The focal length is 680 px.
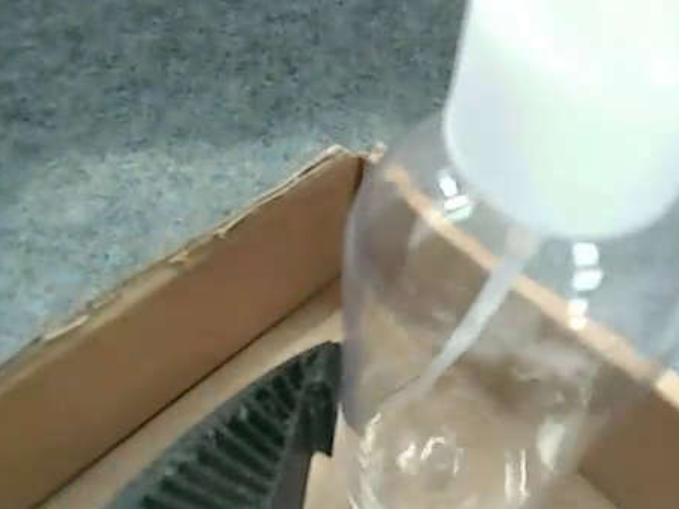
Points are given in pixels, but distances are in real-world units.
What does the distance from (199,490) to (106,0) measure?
0.20m

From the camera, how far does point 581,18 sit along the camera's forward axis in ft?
0.15

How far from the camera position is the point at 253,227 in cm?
14.3

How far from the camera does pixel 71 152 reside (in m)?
0.20

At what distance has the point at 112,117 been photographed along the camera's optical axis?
8.38 inches

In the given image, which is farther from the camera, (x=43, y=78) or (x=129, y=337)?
(x=43, y=78)

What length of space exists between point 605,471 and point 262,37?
0.564 feet

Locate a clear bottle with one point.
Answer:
(505, 367)

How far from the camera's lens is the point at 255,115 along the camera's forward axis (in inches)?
8.44

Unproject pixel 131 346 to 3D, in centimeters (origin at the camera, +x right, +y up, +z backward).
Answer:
(-4.1, -1.8, -13.9)

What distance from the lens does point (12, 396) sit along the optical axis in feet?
0.41

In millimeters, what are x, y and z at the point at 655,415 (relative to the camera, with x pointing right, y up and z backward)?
(57, -29, -120)

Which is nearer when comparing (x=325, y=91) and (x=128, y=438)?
(x=128, y=438)

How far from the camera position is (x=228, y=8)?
24.1cm

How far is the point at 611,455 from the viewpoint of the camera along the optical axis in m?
0.14

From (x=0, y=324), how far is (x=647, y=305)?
15.5 cm

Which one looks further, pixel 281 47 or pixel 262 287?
pixel 281 47

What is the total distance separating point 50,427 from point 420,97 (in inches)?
5.62
